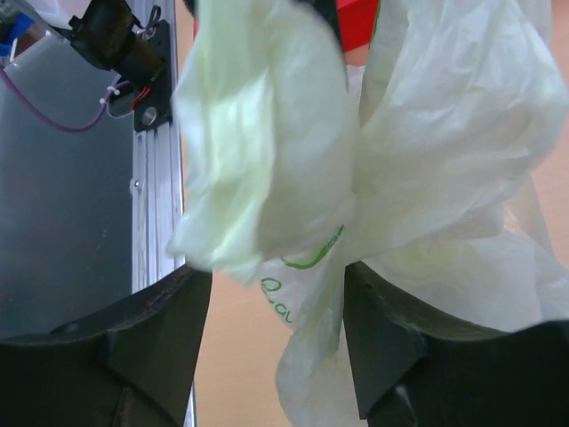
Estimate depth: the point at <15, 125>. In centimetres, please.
73.6
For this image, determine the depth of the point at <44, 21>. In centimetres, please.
42.0
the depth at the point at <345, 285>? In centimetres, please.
13.9
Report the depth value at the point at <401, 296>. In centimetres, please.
9.8
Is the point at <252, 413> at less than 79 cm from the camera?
Yes
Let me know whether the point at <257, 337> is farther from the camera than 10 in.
Yes
